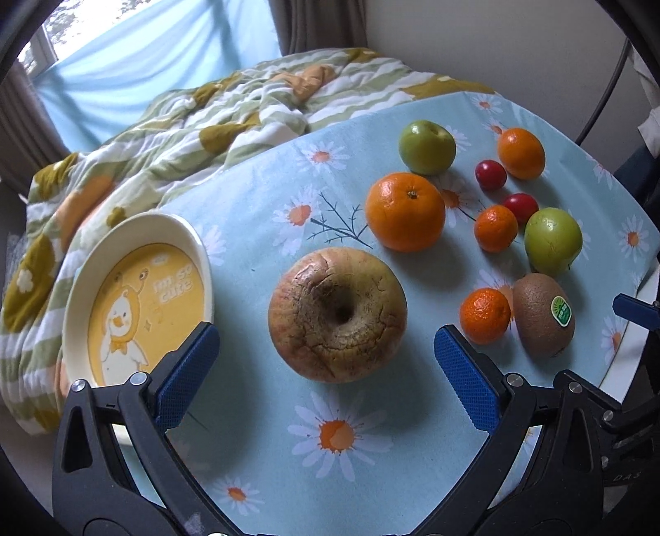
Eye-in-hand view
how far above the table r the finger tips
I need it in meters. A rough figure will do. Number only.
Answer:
0.04
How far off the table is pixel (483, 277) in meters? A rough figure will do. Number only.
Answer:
0.00
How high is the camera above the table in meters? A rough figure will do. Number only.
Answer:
0.17
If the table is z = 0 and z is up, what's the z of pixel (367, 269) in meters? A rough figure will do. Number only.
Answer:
0.06
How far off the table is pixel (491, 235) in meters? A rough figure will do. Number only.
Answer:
0.02
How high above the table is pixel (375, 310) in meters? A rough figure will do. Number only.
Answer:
0.06
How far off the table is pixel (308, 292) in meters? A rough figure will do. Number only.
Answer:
0.06
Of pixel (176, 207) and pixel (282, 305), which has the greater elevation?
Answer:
pixel (282, 305)
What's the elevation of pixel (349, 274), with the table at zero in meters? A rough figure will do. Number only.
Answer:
0.06
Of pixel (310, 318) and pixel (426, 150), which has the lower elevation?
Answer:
pixel (426, 150)
